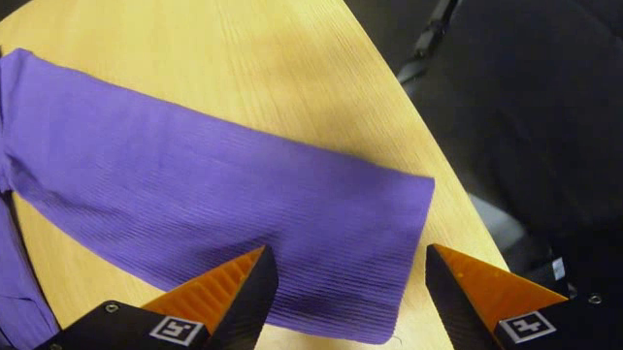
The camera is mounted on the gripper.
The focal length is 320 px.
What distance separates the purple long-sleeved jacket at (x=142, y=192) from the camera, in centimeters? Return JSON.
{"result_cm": 18.2}
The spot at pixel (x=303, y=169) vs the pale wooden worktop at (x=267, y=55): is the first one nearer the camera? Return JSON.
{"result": true}
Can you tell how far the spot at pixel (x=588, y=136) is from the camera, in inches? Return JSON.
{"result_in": 16.7}
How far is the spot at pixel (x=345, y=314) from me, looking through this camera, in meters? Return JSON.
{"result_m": 0.157}
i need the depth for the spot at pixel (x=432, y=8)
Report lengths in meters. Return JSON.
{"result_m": 0.543}
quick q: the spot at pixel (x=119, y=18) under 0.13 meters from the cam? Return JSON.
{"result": false}
